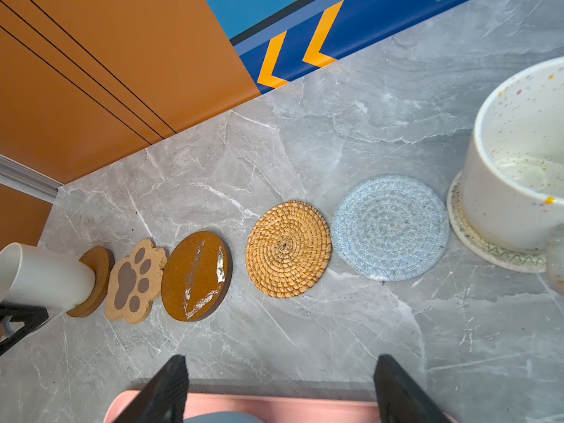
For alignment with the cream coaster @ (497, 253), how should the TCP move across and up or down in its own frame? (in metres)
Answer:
The in-plane displacement from the gripper axis to the cream coaster @ (497, 253) amounts to 0.174 metres to the right and 0.027 metres down.
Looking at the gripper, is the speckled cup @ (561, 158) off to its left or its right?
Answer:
Hmm, right.
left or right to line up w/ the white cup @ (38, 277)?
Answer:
Left, I think.
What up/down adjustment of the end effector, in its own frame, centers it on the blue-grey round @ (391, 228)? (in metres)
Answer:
The up/down offset of the blue-grey round @ (391, 228) from the tool axis, in the gripper's frame, is 0.030 metres down.
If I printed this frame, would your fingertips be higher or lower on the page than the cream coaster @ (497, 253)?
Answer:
The fingertips are lower in the frame.
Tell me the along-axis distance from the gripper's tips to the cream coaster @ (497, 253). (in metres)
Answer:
The cream coaster @ (497, 253): 0.110 metres.
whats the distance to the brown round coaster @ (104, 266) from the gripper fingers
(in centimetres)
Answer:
About 44.0 centimetres from the brown round coaster @ (104, 266).
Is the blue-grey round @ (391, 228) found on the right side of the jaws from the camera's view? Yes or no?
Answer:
Yes
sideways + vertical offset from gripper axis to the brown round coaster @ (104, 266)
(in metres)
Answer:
Aligning the claw with the brown round coaster @ (104, 266) in gripper coordinates takes 0.291 metres to the left and 0.164 metres down.
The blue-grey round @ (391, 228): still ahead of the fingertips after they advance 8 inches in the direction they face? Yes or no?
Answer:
No
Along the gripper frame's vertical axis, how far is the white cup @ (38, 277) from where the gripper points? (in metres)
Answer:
The up/down offset of the white cup @ (38, 277) from the tool axis, in the gripper's own frame, is 0.127 metres down.
